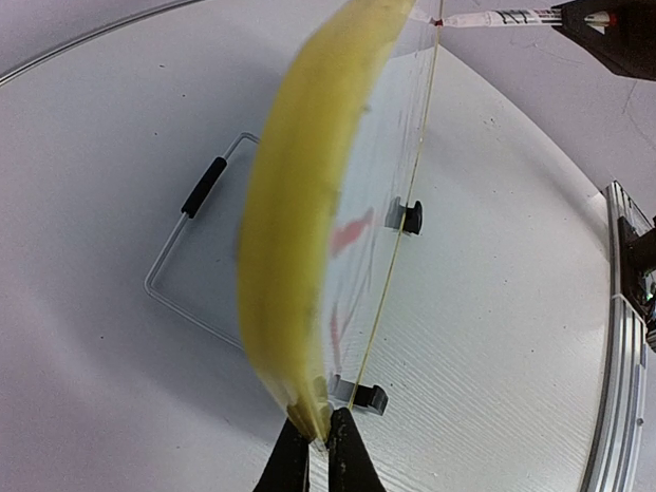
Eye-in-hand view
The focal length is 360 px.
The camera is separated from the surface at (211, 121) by 29.2 cm.
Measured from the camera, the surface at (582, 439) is 27.3 cm away.
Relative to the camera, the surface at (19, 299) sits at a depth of 17.0 cm.
